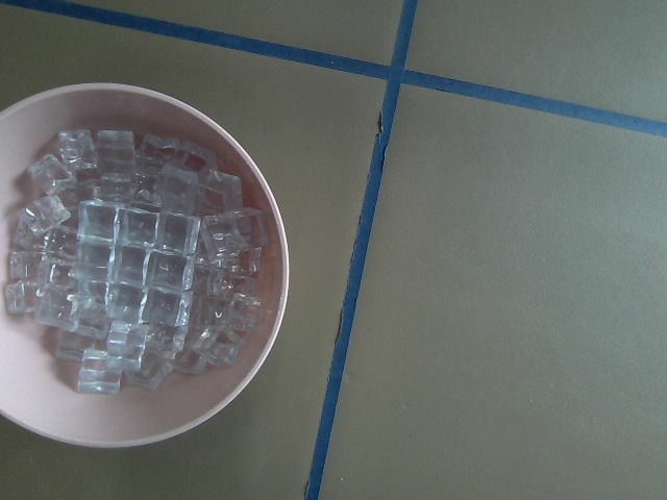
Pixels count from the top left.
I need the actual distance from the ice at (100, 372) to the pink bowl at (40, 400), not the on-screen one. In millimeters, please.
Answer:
36 mm
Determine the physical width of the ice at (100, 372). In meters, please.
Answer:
0.024 m
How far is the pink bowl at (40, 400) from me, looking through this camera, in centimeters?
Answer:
28.8 cm
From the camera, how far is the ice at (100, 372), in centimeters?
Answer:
31.2 cm
